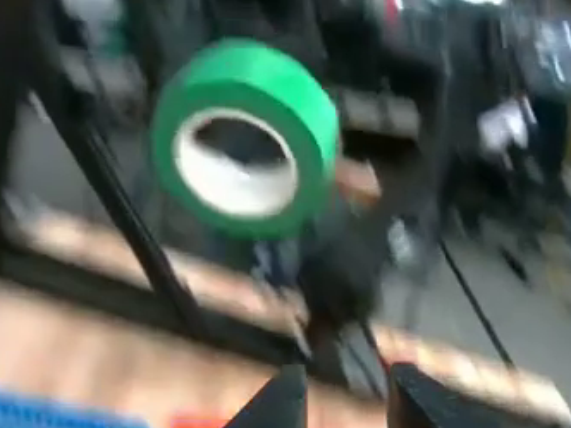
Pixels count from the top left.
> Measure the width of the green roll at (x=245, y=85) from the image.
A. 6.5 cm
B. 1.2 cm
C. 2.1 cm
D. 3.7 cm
A
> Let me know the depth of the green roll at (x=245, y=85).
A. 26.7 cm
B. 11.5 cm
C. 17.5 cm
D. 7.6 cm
C
